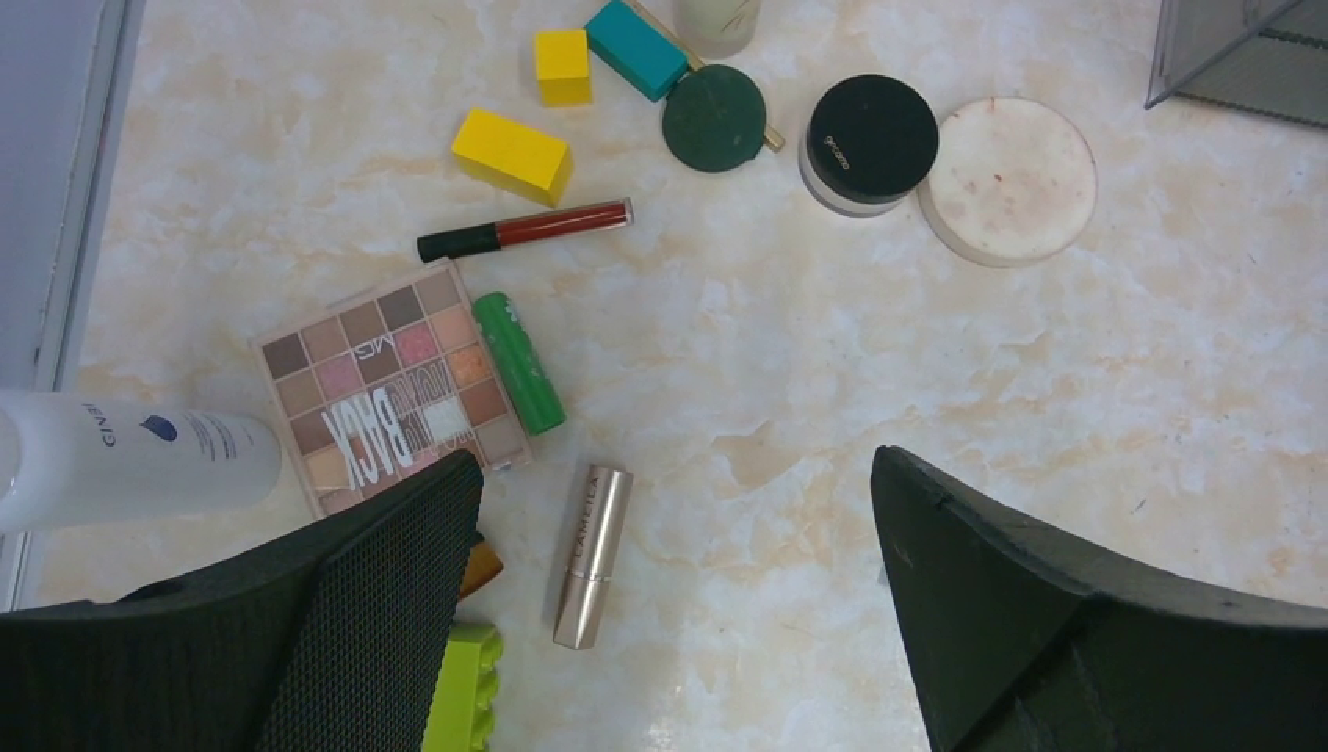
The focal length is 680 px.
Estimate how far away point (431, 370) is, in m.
0.315
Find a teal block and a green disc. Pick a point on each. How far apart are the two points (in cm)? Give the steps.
Teal block: at (628, 46), depth ≈ 33.6 cm
Green disc: at (716, 102), depth ≈ 33.6 cm
Difference across the image ≈ 5.2 cm
Depth difference = 33.6 - 33.6 = 0.0 cm
Straight-line distance = √(difference across the image² + depth difference²) = √(5.2² + 0.0²) = 5.2 cm
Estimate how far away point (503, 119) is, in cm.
31.5
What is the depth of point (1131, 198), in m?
0.349
